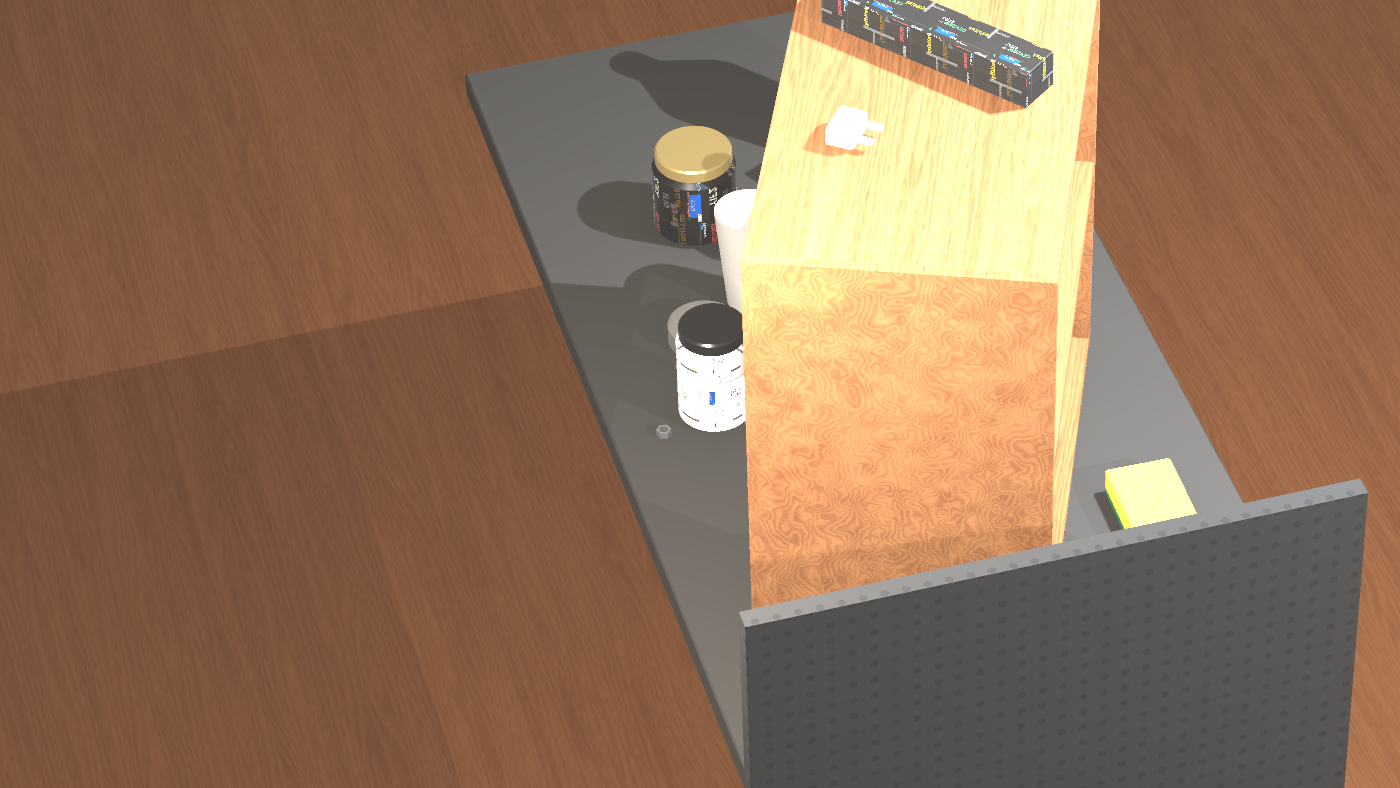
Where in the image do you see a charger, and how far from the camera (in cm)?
(850, 128), 433.4 cm

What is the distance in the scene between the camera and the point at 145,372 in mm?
6214

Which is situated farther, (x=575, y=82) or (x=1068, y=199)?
(x=575, y=82)

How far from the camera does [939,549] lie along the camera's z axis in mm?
4421

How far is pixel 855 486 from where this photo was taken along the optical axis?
14.386 feet

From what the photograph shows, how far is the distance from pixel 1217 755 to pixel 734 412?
1.967 feet

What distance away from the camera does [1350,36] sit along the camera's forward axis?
6.670m

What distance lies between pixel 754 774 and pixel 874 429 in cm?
32.5

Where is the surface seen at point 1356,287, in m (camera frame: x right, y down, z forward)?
(0.845, -0.137, 6.268)

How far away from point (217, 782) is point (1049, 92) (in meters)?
1.697

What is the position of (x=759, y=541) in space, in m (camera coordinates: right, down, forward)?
(0.054, 0.135, 4.447)

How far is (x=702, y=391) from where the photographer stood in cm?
471.4

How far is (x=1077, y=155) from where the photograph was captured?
467.6cm

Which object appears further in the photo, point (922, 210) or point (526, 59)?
point (526, 59)

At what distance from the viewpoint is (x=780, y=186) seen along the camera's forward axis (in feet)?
14.134

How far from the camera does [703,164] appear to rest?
4.915m

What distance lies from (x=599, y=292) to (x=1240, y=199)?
1.705 meters

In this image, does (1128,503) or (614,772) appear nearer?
(1128,503)
